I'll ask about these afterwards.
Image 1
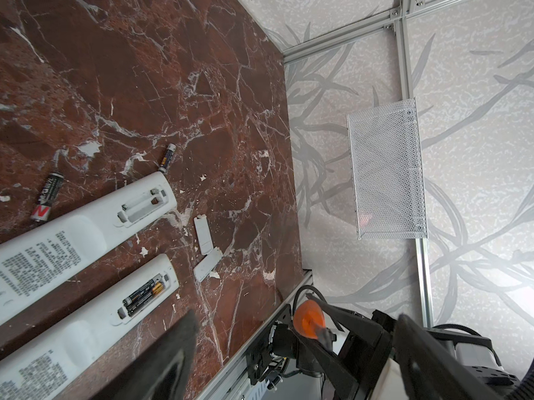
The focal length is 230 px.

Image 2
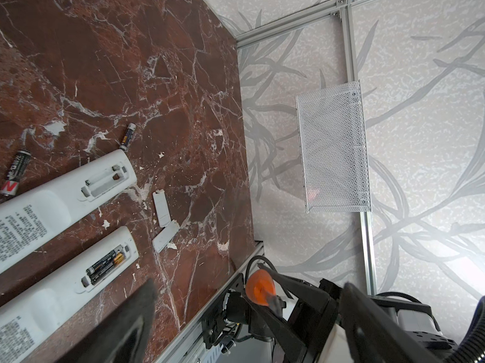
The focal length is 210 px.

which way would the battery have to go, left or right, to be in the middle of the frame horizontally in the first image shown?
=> right
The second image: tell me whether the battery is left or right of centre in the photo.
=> left
